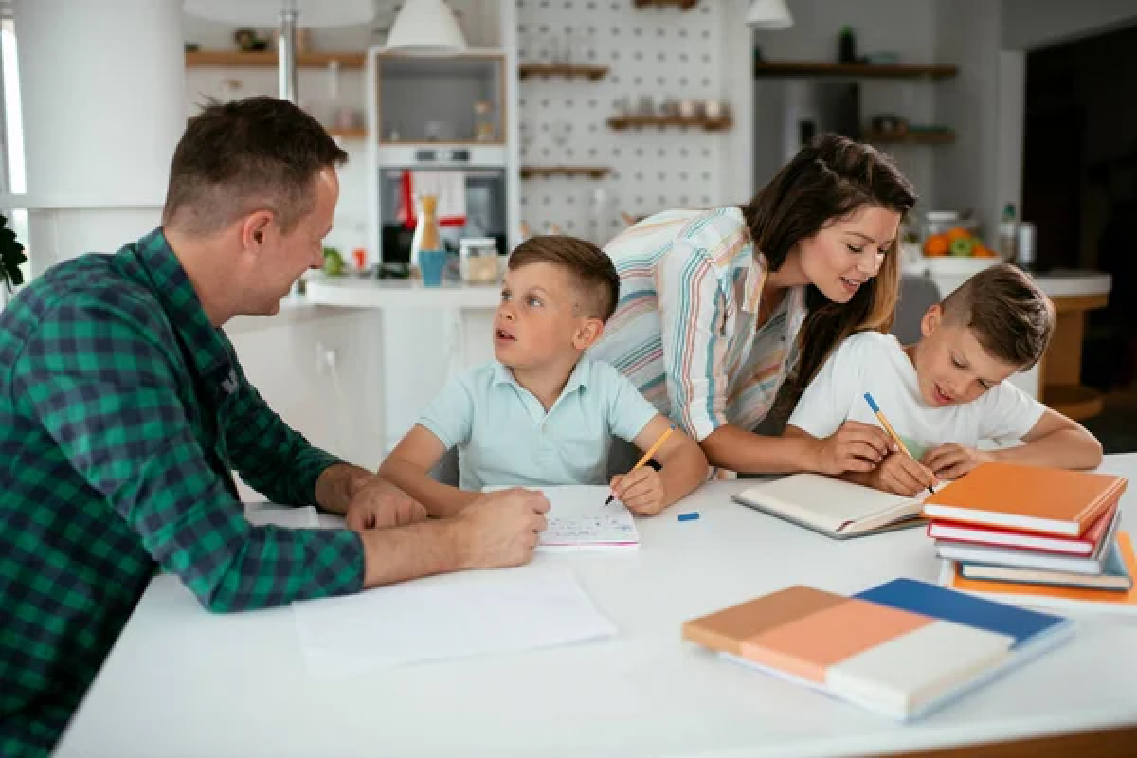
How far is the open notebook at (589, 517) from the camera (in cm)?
139.5
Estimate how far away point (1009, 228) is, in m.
5.23
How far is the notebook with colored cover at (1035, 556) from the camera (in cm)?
114.7
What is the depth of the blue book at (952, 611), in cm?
101.3
